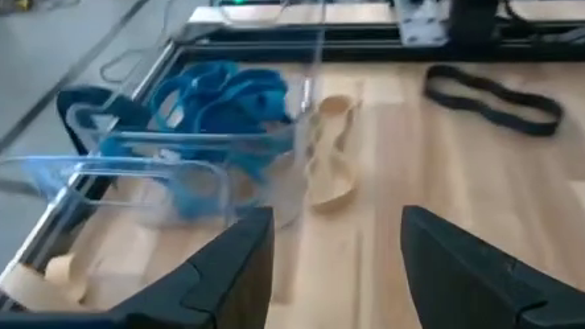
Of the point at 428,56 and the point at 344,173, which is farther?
the point at 428,56

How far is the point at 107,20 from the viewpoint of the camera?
2.942 meters

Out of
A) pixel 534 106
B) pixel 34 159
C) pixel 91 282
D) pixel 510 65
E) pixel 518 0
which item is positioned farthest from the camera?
pixel 518 0

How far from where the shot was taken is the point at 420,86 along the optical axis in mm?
477

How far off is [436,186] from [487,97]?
0.153 meters

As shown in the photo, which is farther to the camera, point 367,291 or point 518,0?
point 518,0

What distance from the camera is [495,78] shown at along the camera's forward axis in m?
0.475

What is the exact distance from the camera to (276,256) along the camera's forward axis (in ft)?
1.066

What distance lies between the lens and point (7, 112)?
2.148 m

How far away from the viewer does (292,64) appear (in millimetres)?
531

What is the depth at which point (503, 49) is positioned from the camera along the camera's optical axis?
1.611 ft

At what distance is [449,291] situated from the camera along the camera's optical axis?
0.260ft

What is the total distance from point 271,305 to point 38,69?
2692 millimetres

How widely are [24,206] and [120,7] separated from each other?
1.995 metres

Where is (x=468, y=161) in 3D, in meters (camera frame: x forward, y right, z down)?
(0.382, 0.159, -0.002)

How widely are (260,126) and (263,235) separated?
0.312m

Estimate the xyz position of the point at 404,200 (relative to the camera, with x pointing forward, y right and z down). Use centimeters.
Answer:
(35.5, 9.4, 3.0)

